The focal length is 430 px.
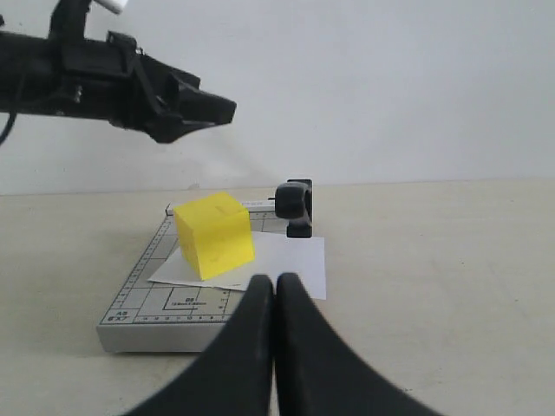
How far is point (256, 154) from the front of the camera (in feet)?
2.31

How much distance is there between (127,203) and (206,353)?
2.243 ft

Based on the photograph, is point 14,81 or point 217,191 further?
point 217,191

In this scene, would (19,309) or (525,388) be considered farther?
(19,309)

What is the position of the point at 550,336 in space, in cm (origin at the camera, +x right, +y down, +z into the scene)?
(24.2, 12.9, 38.0)

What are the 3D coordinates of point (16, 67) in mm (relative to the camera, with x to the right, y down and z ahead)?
(-182, -86, 302)

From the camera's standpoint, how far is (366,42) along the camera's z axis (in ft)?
1.99

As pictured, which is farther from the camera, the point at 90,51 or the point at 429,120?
the point at 429,120

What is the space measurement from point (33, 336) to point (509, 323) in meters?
0.47

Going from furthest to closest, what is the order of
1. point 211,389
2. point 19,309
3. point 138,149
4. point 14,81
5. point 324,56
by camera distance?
point 138,149
point 324,56
point 19,309
point 14,81
point 211,389

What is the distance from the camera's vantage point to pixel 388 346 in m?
0.39

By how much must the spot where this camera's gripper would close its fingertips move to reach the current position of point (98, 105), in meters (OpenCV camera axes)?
(-0.141, -0.099, 0.221)

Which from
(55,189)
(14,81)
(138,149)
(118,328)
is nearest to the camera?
(14,81)

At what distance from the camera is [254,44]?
2.049 feet

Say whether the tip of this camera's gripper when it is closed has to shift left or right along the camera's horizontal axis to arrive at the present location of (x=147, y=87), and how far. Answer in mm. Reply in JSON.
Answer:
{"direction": "left", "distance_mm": 101}

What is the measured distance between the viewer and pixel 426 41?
599mm

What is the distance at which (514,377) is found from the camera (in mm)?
346

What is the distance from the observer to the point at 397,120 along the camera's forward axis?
2.148 ft

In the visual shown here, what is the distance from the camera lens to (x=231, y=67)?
64.3 cm

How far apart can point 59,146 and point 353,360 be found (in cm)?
77.0

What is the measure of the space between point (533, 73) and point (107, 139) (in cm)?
65.8

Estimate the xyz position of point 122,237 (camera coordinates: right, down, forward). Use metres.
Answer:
(-0.220, 0.067, 0.614)

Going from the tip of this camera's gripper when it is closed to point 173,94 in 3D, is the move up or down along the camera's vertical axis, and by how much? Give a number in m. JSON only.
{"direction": "up", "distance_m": 0.111}

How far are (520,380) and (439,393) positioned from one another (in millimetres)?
67

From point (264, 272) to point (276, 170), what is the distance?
300 mm

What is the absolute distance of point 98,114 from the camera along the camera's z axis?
1.139 feet

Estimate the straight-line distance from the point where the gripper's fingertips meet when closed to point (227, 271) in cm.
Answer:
33.2
